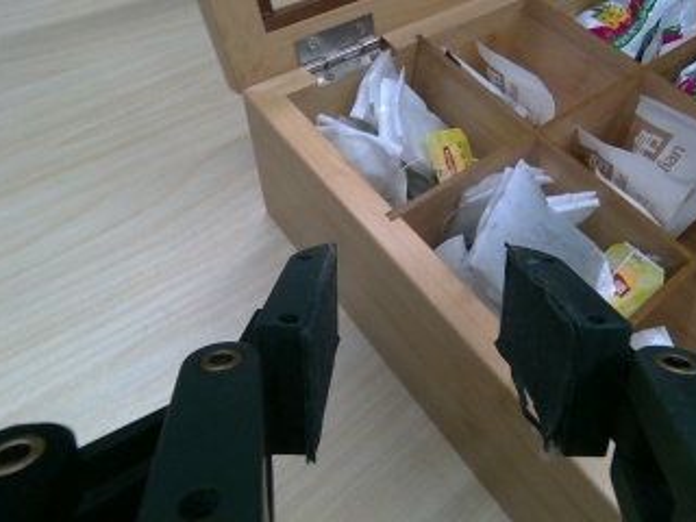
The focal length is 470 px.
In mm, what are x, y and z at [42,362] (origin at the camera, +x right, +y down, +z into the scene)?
(-126, 42, 204)

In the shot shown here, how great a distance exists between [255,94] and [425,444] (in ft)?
0.496

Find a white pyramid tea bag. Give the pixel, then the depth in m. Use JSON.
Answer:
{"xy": [514, 222], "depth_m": 0.135}

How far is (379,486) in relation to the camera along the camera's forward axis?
178 mm

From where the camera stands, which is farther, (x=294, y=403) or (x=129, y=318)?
(x=129, y=318)

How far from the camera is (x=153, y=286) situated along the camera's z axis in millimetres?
224

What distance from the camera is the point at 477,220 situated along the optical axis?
0.167m

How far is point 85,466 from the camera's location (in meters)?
0.063

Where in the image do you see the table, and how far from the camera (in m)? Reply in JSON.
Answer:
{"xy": [85, 218], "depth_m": 0.244}

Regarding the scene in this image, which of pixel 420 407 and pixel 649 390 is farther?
pixel 420 407

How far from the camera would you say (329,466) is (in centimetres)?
18.1

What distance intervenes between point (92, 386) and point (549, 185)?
0.651 feet

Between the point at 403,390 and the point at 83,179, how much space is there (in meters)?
0.198

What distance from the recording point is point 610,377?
71 millimetres

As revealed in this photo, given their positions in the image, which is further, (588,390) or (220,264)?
(220,264)

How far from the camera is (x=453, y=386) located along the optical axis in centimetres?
15.3

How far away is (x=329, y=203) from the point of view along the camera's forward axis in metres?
0.165

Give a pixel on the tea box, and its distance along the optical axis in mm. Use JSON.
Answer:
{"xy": [416, 327], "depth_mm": 154}

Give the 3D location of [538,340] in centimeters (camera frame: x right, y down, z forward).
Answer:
(3.5, 1.4, 8.3)

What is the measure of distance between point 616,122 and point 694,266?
84mm
